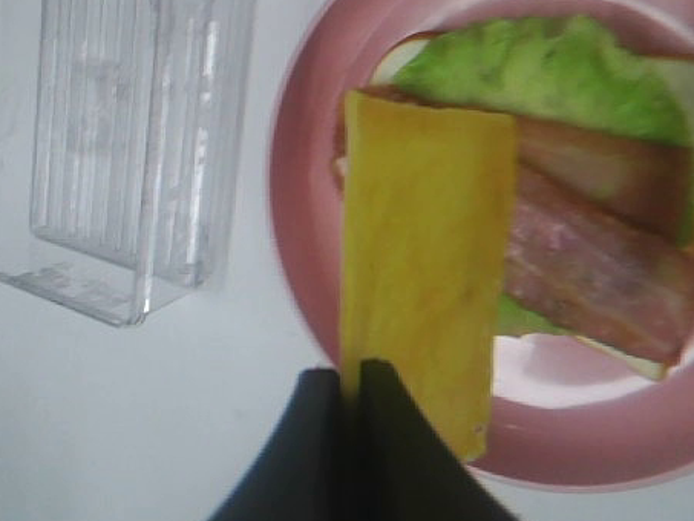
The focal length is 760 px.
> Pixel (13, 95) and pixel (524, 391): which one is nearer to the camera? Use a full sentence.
When pixel (13, 95) and pixel (524, 391) are compared by distance to the camera, the closer is pixel (524, 391).
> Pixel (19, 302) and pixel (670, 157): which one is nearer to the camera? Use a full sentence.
When pixel (19, 302) and pixel (670, 157) are compared by distance to the camera, the closer is pixel (670, 157).
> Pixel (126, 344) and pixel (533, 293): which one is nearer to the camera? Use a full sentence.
When pixel (126, 344) and pixel (533, 293) are compared by distance to the camera, the closer is pixel (533, 293).
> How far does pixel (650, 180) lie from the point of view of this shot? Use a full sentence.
The range from the camera to pixel (650, 180) is 24.5 cm.
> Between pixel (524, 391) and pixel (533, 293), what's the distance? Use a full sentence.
Measured point to point, pixel (524, 391) and pixel (533, 293) are 5.6 cm apart.
